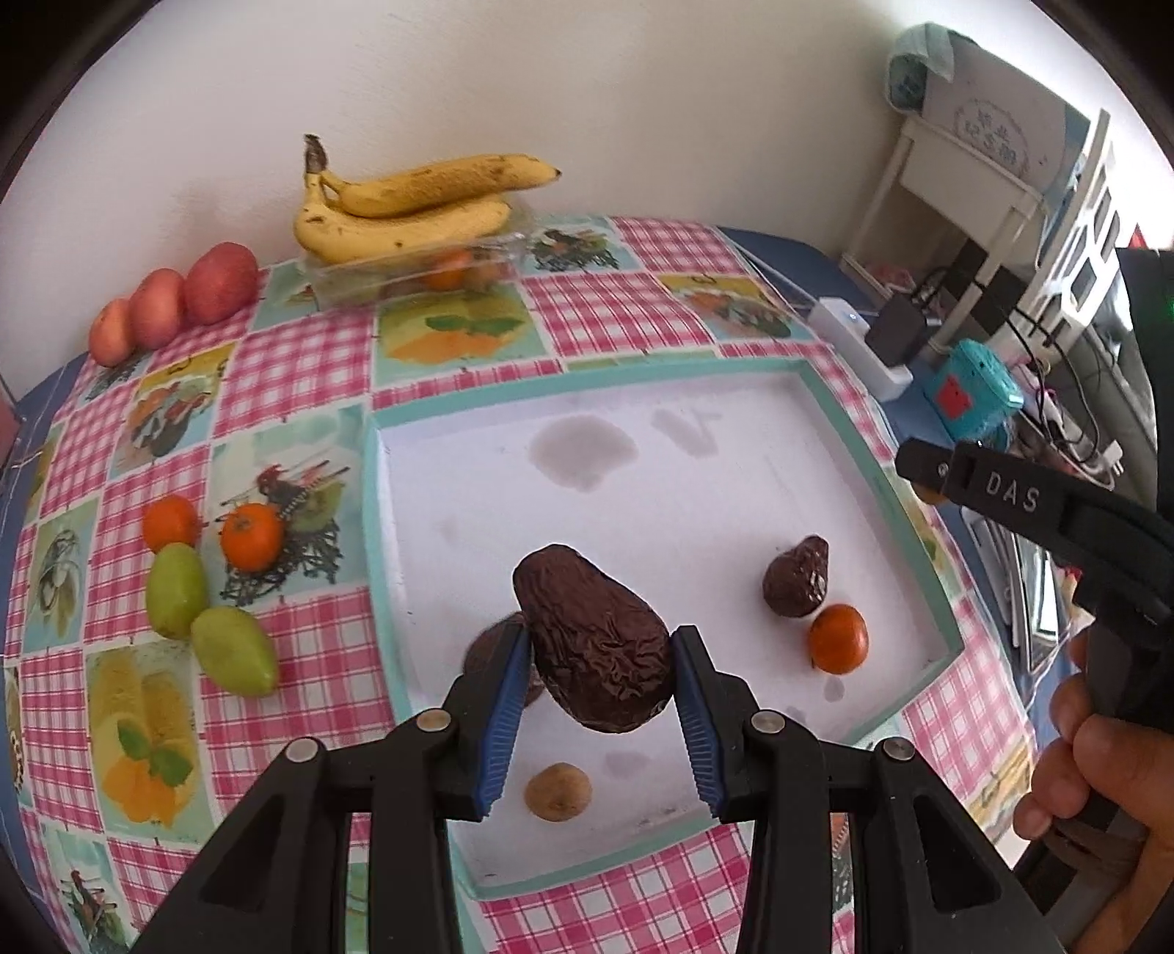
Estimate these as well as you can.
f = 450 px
### Is it the dark brown wrinkled avocado located at (601, 643) or the green fruit located at (234, 650) that's farther from the camera?
green fruit

### Estimate the dark brown wrinkled avocado located at (601, 643)'s real width, not how big it looks in the image. (in centimeters) A rough figure will do.
3

### How far does the camera sit from the tangerine located at (250, 534)? (in centimeters) A rough figure will do.
17

### So how far is the dark brown wrinkled avocado located at (601, 643) from the green fruit located at (234, 650)? (in centimeters) A rough figure will do.
16

